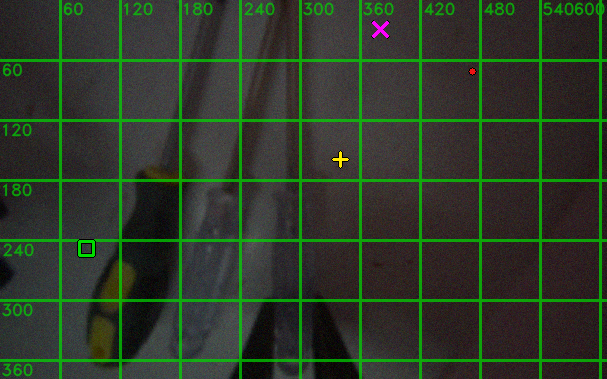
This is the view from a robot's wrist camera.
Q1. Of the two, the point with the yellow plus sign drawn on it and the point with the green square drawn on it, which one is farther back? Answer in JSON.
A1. {"result": "point with the green square drawn on it"}

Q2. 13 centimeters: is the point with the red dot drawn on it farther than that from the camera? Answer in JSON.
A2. {"result": false}

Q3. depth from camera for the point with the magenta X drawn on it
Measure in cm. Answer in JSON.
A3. {"result_cm": 7.3}

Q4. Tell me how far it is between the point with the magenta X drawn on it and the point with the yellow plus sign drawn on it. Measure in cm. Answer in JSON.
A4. {"result_cm": 4.3}

